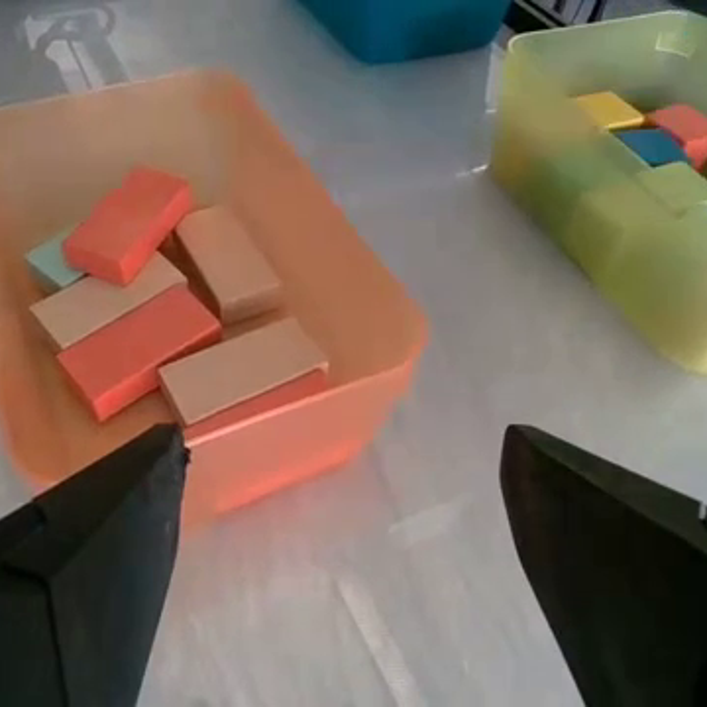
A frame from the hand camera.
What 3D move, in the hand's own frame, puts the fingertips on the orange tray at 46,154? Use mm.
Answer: Shift 113 millimeters left, 39 millimeters up and 195 millimeters forward.
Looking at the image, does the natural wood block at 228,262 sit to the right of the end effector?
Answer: no
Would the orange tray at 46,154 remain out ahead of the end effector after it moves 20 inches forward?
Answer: no
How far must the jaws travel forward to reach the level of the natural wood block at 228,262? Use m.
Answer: 0.181 meters in the pointing direction.
